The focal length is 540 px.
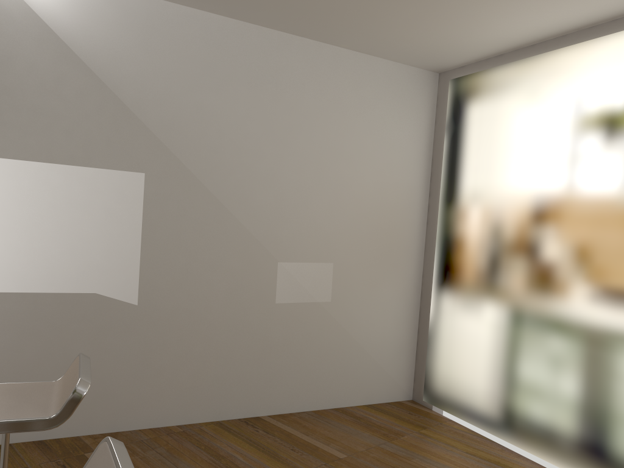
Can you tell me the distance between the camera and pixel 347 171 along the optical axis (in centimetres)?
414

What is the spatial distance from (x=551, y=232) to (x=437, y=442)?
159 cm

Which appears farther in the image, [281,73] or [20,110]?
[281,73]

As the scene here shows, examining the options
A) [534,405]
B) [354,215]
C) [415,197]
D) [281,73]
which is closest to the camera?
[534,405]

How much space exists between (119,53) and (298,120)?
127cm

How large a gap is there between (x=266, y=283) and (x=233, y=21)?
71.4 inches

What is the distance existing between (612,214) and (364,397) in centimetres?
228

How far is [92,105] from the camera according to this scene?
10.7 ft

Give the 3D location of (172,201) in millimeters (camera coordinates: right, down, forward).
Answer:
(-910, -212, 3517)

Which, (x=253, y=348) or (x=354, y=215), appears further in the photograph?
(x=354, y=215)

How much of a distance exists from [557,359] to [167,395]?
8.22 ft

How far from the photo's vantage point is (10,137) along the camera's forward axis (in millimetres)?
3063

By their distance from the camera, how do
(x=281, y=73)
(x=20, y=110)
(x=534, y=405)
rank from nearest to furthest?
(x=20, y=110) → (x=534, y=405) → (x=281, y=73)

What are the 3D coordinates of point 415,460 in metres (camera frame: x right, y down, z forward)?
(0.64, 1.41, 3.35)

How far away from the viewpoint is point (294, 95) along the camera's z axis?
12.8ft

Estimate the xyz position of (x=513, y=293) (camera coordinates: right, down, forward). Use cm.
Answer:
(137, 40, 368)

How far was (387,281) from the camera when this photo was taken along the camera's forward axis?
4.37 m

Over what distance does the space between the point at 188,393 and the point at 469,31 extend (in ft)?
9.99

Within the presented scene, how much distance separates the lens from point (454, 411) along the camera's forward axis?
4.10 meters

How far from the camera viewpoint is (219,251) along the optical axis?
3.69m

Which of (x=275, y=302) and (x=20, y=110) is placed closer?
(x=20, y=110)

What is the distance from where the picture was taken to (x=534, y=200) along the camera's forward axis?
11.7ft

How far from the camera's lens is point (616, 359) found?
3031 mm
